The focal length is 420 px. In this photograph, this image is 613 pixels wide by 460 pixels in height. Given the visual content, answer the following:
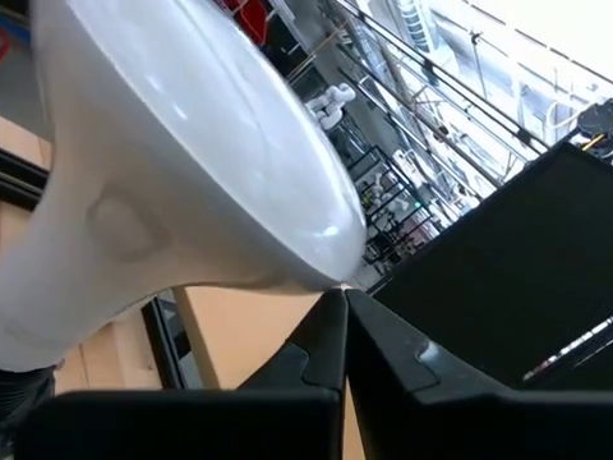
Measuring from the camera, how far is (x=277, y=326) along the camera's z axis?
782mm

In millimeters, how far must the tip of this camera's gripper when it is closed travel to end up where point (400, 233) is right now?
4946

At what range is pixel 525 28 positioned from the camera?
12.187 ft

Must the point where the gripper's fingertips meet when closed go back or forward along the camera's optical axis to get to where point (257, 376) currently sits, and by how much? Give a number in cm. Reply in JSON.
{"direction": "back", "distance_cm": 4.7}

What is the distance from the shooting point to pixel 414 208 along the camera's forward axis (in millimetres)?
4878

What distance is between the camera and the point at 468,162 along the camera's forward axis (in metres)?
4.714

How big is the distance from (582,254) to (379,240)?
3922 millimetres

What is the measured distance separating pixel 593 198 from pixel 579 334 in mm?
375

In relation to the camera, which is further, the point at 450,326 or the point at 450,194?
the point at 450,194

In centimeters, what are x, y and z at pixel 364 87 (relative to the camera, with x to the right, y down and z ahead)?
(68.8, -168.7, 488.7)

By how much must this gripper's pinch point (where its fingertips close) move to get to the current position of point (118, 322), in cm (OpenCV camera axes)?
(-22.6, 8.8, 35.9)

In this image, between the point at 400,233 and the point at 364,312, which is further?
the point at 400,233

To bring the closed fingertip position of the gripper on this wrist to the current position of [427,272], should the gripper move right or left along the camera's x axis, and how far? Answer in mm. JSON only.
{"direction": "right", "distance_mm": 358}

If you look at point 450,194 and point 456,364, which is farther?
point 450,194

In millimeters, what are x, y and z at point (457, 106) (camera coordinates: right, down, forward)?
(1724, -1403, 4694)

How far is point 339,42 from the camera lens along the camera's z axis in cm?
482.8

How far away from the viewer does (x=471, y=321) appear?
1.130 metres

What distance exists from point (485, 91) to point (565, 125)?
929 millimetres

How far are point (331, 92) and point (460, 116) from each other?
2263 millimetres

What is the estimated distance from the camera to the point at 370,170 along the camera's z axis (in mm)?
4963

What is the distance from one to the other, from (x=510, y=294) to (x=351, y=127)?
4082mm

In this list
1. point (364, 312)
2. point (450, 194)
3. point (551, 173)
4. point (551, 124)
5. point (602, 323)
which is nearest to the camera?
point (364, 312)

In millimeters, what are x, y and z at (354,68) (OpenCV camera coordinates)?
(565, -1909, 4870)

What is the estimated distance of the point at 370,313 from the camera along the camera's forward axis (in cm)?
8.8

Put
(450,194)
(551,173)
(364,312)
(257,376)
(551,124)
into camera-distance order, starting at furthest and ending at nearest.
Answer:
1. (450,194)
2. (551,124)
3. (551,173)
4. (364,312)
5. (257,376)

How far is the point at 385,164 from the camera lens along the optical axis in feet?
16.121

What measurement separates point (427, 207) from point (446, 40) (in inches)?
74.53
